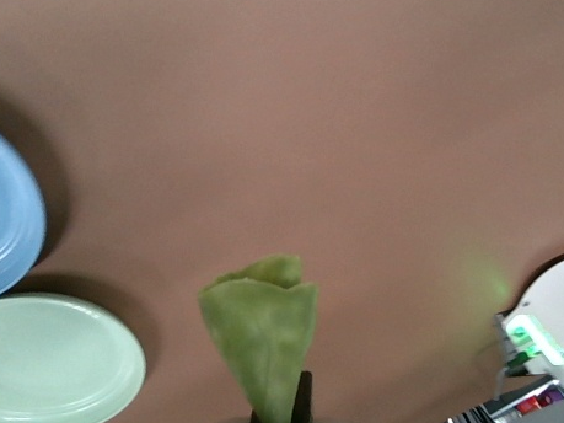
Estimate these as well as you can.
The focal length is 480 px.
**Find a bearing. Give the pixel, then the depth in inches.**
not visible

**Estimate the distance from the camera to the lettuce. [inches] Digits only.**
5.2

